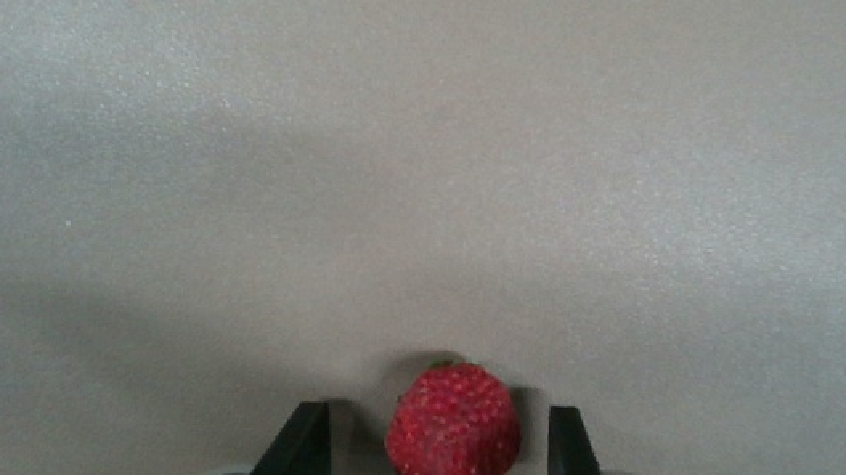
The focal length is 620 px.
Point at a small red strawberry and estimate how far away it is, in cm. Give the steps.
Position in the image: (455, 430)
Opposite edges: (395, 407), (519, 454)
Apparent size = √((519 − 395)² + (454 − 407)²) = 133 px
Actual size ≈ 3.1 cm
Depth = focal length × actual size ÷ apparent size = 620 × 3.1 ÷ 133 = 14.5 cm
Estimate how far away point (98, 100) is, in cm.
14.8
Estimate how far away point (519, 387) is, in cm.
15.9
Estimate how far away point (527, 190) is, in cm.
15.7
